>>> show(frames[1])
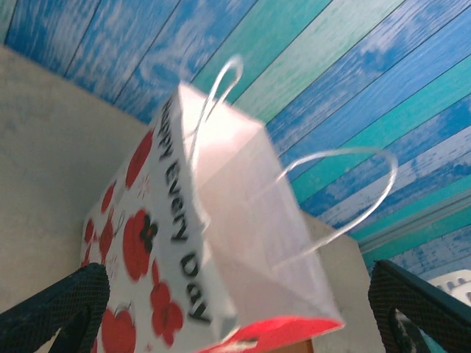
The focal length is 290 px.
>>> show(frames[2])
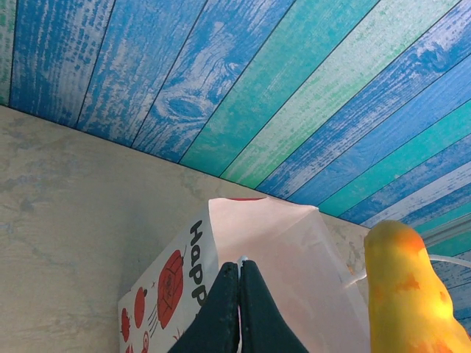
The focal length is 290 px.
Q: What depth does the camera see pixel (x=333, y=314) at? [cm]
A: 23.5 cm
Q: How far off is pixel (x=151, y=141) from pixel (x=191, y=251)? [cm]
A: 37.0 cm
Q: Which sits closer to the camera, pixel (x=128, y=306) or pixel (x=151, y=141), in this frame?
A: pixel (x=128, y=306)
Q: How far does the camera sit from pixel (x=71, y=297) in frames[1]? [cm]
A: 7.6 cm
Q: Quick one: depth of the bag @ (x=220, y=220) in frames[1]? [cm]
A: 35.0 cm
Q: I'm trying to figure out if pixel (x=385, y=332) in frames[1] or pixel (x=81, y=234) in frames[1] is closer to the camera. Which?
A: pixel (x=385, y=332) in frames[1]
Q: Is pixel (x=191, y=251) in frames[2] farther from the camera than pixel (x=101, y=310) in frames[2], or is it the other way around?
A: pixel (x=101, y=310) in frames[2]
